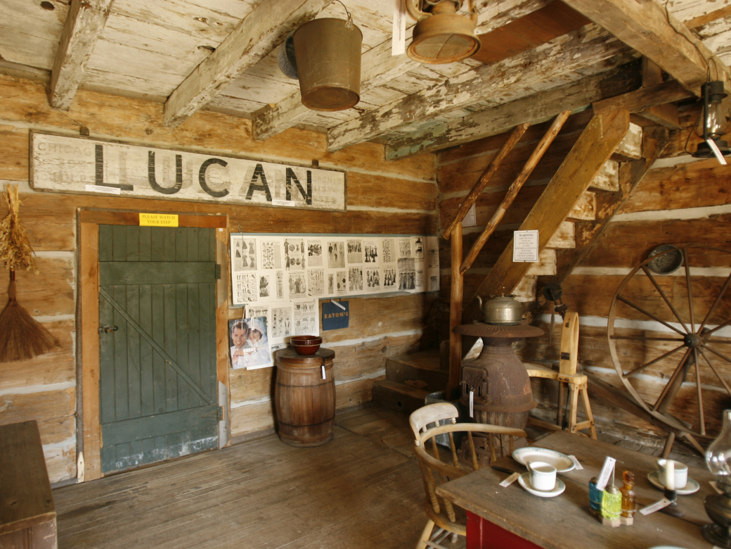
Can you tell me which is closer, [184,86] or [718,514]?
[718,514]

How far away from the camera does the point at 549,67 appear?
2.64 metres

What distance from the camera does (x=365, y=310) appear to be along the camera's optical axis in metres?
4.68

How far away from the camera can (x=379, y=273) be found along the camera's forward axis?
4.72 m

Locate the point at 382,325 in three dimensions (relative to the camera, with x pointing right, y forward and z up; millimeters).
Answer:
(181, 4833, -541)

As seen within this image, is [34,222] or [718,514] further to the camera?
[34,222]

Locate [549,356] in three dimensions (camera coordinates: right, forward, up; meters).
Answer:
(1.68, 4.20, -0.75)

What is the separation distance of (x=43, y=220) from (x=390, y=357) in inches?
131

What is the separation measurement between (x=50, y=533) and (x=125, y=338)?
5.34 ft

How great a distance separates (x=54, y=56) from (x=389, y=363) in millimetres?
3757

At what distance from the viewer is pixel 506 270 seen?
12.0 feet

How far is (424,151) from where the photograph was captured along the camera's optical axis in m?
4.44

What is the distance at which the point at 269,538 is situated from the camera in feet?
8.25

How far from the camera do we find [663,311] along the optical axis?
3.49 meters

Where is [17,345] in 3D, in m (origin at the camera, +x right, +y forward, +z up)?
(-2.23, 2.87, -0.45)

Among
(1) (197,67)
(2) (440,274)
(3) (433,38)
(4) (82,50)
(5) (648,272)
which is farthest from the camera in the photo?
(2) (440,274)

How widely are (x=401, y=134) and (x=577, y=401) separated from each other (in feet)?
9.26

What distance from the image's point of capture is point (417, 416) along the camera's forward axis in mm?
2156

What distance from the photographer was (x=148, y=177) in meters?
3.36

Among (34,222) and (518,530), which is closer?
(518,530)

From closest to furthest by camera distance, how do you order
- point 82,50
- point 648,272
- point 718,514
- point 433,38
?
point 718,514 < point 433,38 < point 82,50 < point 648,272

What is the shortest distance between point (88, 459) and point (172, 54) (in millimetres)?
2756

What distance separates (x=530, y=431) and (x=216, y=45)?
3.66 metres
